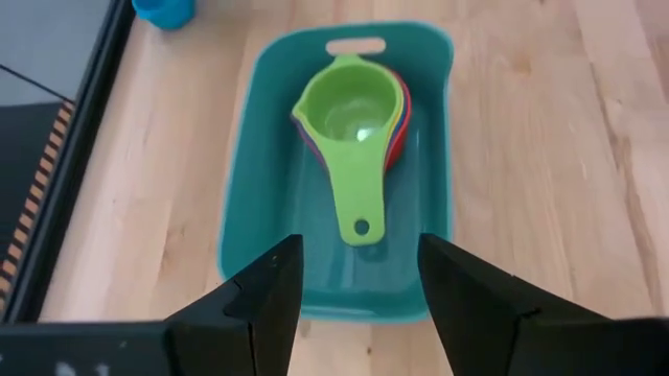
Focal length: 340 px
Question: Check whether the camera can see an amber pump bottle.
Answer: No

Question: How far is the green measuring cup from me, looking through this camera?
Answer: About 10.5 inches.

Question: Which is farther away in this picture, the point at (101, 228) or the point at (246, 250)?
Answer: The point at (101, 228), it's more distant.

